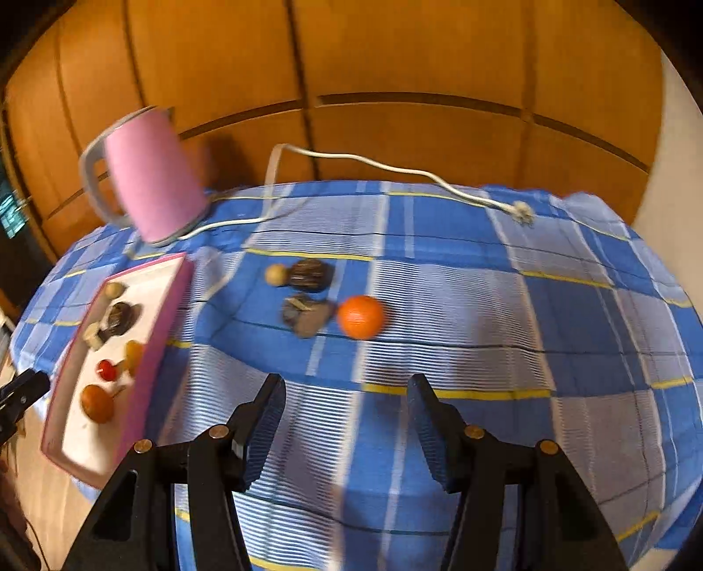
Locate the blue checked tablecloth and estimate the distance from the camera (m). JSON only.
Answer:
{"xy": [527, 330], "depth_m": 0.224}

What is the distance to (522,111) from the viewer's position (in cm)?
29.6

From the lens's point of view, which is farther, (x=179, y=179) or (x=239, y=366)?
(x=179, y=179)

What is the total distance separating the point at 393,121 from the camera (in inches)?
14.83

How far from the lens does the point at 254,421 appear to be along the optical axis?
81mm

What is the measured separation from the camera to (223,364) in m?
0.210

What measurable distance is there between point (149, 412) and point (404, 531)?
0.240 meters

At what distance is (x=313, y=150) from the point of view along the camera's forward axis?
44.4cm

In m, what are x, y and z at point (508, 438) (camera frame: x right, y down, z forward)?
(0.124, 0.101, 0.162)

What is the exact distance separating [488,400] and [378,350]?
10.4 centimetres

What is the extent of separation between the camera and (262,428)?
84 mm

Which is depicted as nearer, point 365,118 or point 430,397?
point 430,397

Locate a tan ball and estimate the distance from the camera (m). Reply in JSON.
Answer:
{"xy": [276, 275], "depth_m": 0.280}

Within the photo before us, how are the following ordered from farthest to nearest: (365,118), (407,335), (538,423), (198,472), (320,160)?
(320,160) > (365,118) > (407,335) > (538,423) > (198,472)

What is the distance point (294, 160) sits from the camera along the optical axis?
46.0 cm

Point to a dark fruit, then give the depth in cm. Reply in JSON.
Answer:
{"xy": [309, 275], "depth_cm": 27.4}

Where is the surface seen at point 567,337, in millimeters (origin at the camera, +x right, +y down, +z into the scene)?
(232, 32, 211)

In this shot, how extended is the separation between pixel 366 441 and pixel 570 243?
0.405 m

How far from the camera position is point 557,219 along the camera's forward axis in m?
0.341

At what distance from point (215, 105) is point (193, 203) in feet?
0.702
